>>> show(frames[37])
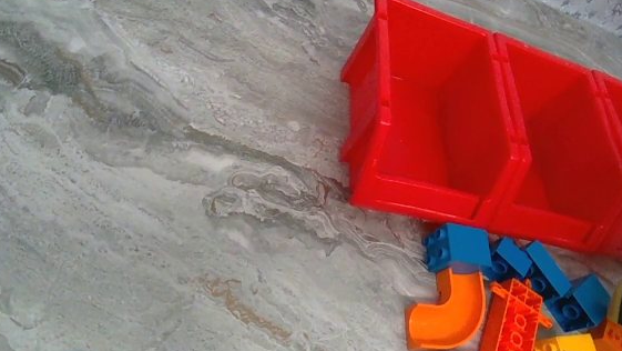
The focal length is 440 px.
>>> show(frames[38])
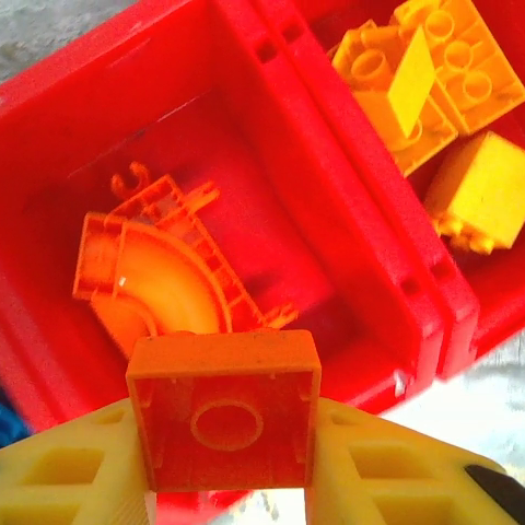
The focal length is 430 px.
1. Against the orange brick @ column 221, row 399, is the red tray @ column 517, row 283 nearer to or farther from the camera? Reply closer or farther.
farther
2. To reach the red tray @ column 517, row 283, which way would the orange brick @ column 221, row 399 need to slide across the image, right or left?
right
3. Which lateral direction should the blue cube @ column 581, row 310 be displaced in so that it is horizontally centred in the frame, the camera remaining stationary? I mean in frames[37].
left
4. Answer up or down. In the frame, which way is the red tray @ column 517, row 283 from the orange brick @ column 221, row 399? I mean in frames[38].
up
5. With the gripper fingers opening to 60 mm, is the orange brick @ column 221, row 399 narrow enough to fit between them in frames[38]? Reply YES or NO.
YES
